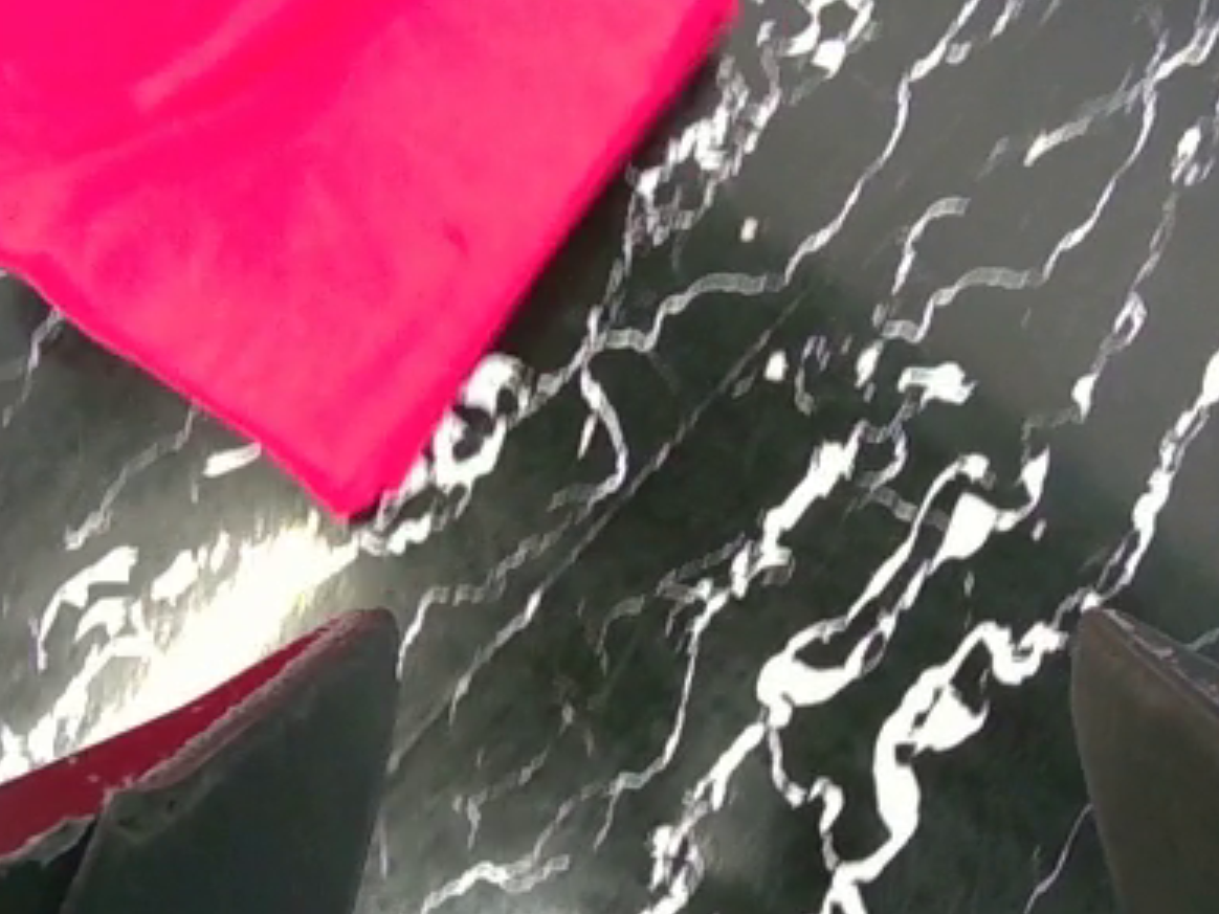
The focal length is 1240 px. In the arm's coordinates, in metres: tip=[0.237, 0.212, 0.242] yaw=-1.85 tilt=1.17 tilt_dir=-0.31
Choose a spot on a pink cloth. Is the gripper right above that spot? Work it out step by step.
Pink cloth: at (252, 29)
Going straight down, the gripper lands at: (676, 773)
Offset right in the image ≈ -0.121 m
Offset up in the image ≈ 0.195 m
Image right, in the arm's axes = (cos(yaw), sin(yaw)) = (cos(-1.85), sin(-1.85)) = (-0.276, -0.961)
Image up, in the arm's axes = (-sin(yaw), cos(yaw)) = (0.961, -0.276)
Move = offset right · image right + offset up · image up = -0.121 · (-0.276, -0.961) + 0.195 · (0.961, -0.276) = (0.221, 0.062) m
New position = tip + move = (0.237, 0.212) + (0.221, 0.062) = (0.458, 0.274) m
Length of the move = √(0.221² + 0.062²) = 0.230 m
Lined up (within 0.02 m)? 0.230 ≥ 0.02, so no
